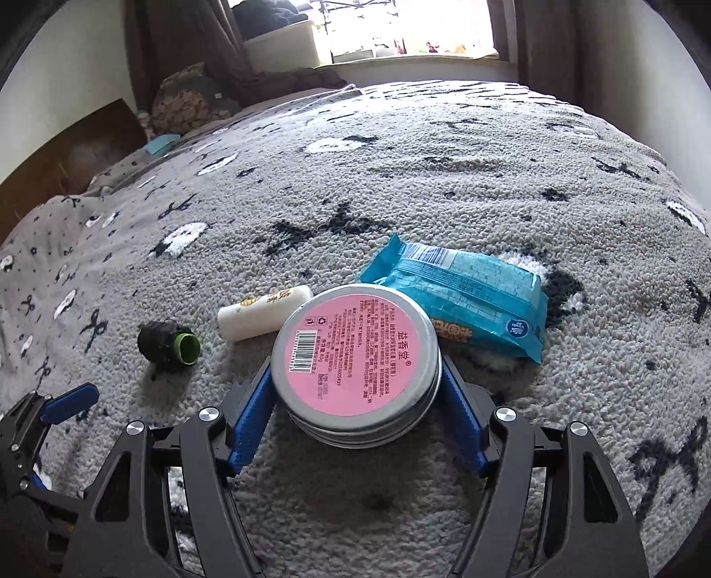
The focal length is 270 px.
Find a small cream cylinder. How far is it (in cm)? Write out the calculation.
Location: (257, 315)
Opposite edges: (262, 296), (271, 331)
Size in the image = √((271 − 262)² + (331 − 296)²) = 36 px
Real size ≈ 1.9 cm
Distance from the camera = focal length × real size / size in the image = 270 × 1.9 / 36 = 14.2 cm
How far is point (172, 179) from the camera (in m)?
0.480
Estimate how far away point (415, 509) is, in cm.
7.7
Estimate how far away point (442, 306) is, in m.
0.117
